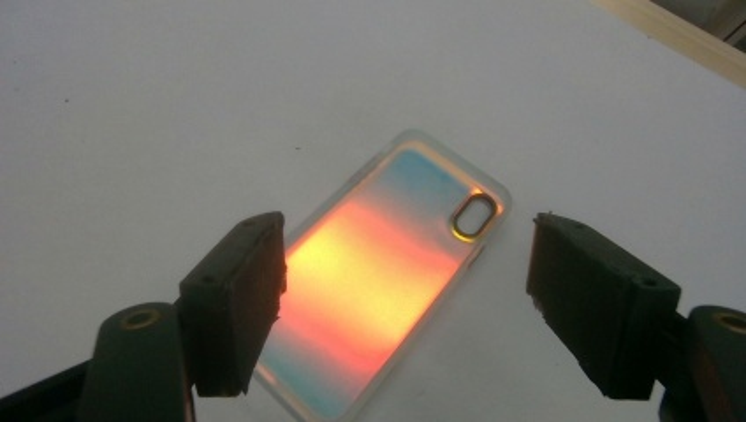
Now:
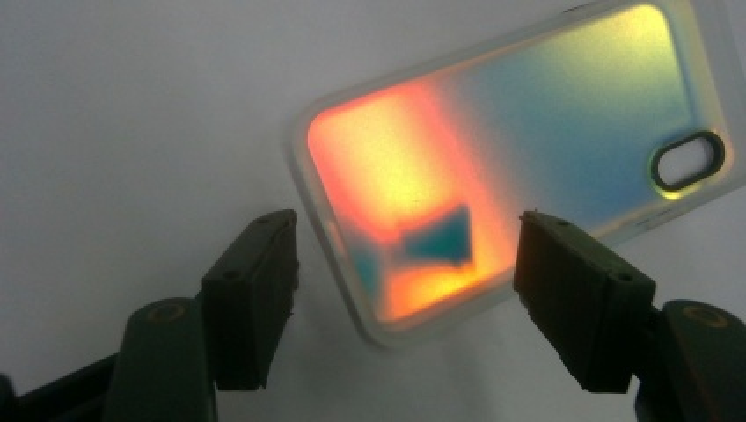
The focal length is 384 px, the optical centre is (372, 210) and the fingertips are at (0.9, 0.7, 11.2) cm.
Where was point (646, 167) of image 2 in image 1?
[451, 230]
